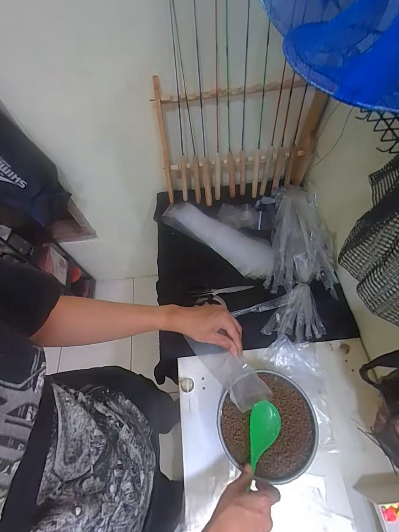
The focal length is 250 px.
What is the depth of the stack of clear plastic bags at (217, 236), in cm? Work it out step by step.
Opposite edges: (164, 213), (272, 267)
Real size ~ 39.7 cm
Apparent size = sqrt((272 - 164)**2 + (267 - 213)**2) = 121 px
Depth = focal length * real size / apparent size = 250 * 39.7 / 121 = 82.0 cm
